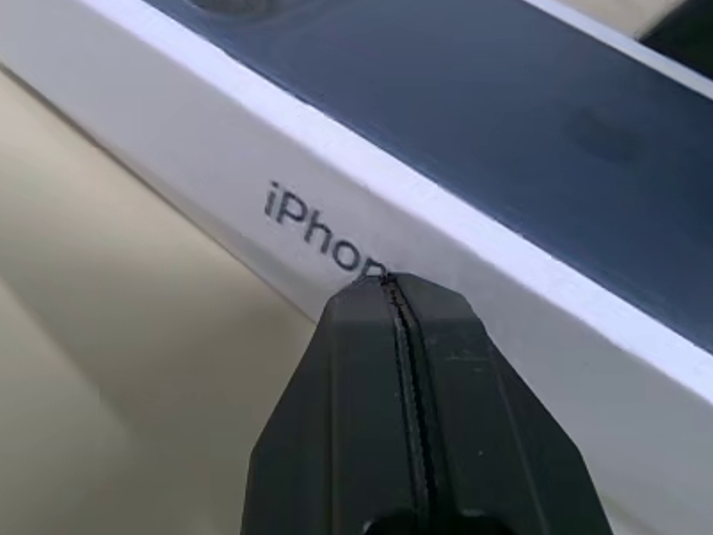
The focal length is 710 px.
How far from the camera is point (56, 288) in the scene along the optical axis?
0.116 m

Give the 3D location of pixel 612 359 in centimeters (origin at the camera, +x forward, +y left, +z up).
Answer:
(8.9, -3.1, -1.1)

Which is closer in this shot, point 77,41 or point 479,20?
point 77,41

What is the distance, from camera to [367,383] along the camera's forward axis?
0.233 feet

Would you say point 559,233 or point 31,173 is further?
point 31,173

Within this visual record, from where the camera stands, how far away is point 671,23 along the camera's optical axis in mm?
173

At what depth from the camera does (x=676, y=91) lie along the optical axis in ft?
0.481

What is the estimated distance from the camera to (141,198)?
132 mm

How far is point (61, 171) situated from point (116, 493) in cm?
6.1

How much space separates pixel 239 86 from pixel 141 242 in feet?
0.125

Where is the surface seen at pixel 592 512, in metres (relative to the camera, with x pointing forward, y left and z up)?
(0.063, -0.020, -0.021)

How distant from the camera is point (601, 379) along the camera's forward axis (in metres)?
0.092

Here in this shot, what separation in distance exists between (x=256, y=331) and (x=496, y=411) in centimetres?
6.2

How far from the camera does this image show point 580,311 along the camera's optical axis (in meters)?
0.089

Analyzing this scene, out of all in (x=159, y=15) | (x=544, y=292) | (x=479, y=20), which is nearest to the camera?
(x=544, y=292)

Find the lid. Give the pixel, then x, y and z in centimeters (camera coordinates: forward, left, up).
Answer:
[290,187], at (10.5, 1.0, 1.2)

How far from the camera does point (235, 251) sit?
4.95 inches
